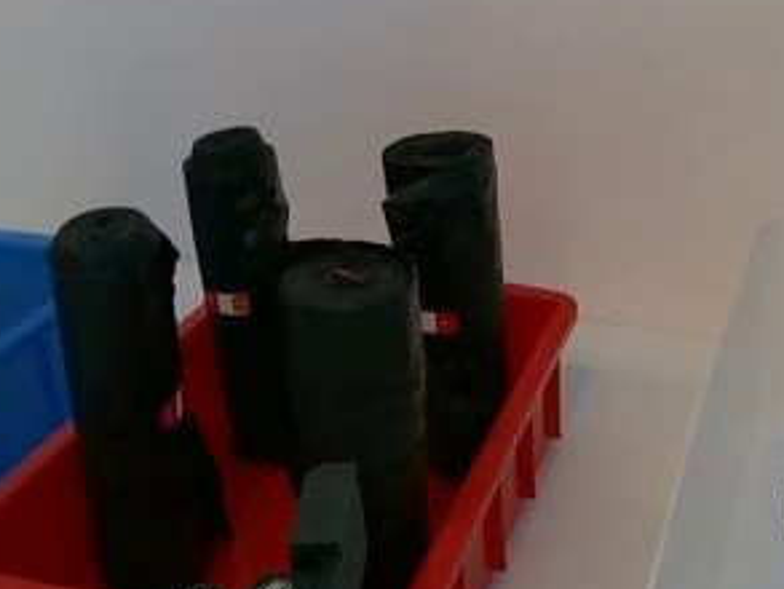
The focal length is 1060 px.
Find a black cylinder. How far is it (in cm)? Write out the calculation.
Pixel: (156, 491)
Edge pixels: (72, 417), (180, 398)
Span in the image = √((180 - 72)² + (417 - 398)²) = 110 px
Physical span ≈ 3.8 cm
Depth = focal length × physical span / span in the image = 1060 × 3.8 / 110 = 36.6 cm
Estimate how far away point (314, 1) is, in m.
0.600
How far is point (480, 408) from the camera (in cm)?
46.7
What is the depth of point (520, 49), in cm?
57.7
